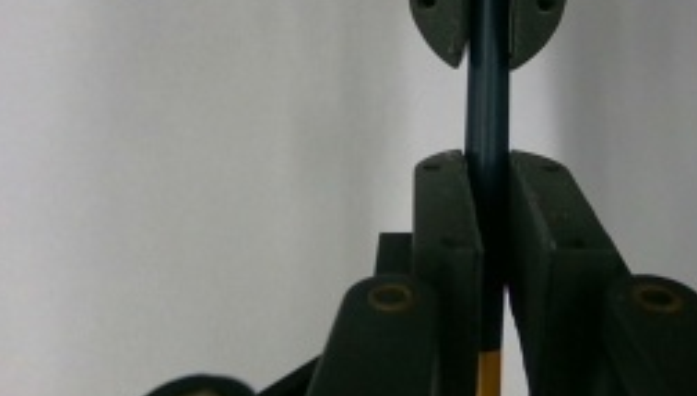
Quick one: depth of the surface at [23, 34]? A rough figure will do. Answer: 22 cm
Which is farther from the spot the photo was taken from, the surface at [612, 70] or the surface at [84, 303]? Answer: the surface at [84, 303]
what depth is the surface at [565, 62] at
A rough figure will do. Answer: 17 cm
